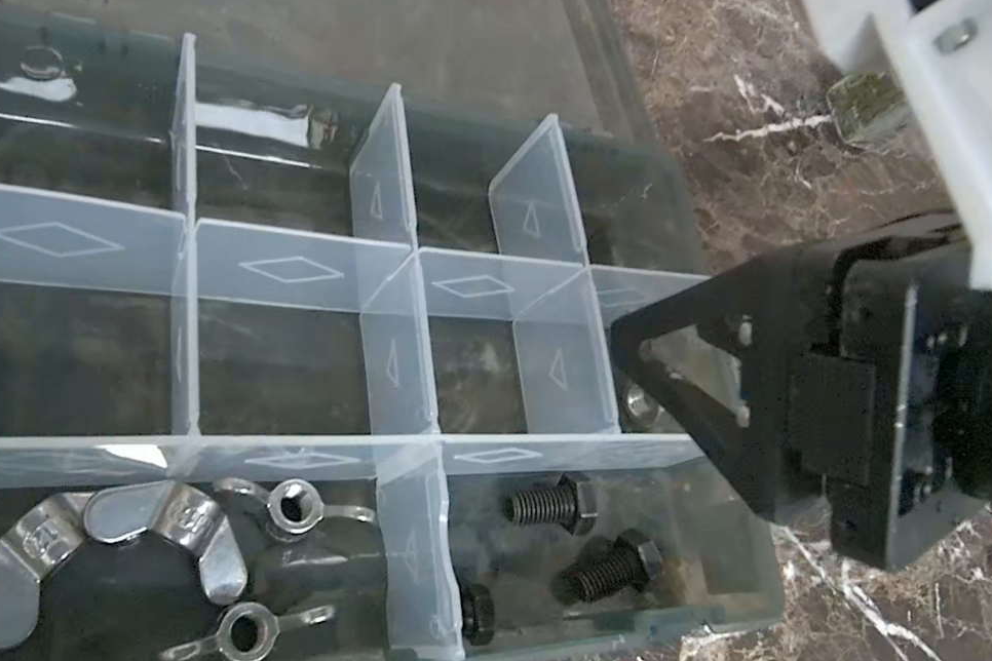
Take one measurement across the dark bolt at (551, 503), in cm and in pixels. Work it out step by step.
Physical span ≈ 3.6 cm
Edges: (504, 503), (596, 503)
Span in pixels = 596 - 504 = 92 px
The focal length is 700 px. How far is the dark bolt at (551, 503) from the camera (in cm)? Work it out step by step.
Distance = focal length × physical span / span in pixels = 700 × 3.6 / 92 = 27.4 cm
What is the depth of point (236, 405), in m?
0.25
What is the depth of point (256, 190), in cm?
28.0
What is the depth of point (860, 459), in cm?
15.1
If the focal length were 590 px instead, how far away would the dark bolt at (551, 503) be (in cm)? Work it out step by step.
Distance = focal length × physical span / span in pixels = 590 × 3.6 / 92 = 23.1 cm
